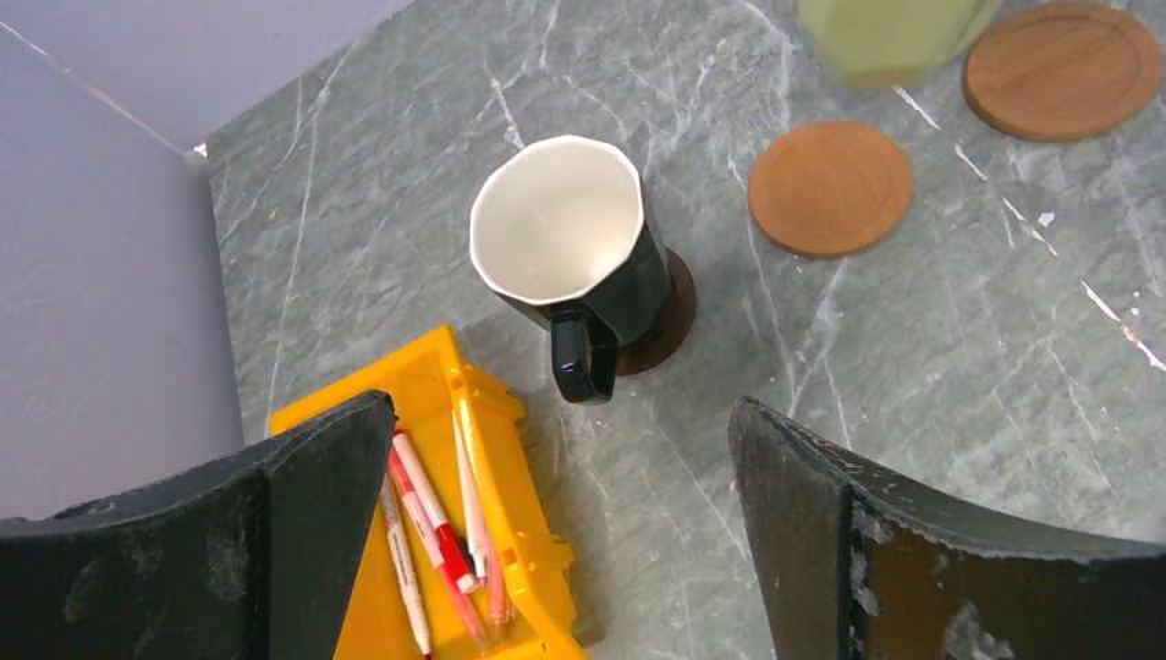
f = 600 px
Distance (the orange coaster located at (832, 172), the yellow bin located at (422, 374)): 266mm
gripper opening for the orange coaster located at (832, 172): 89mm
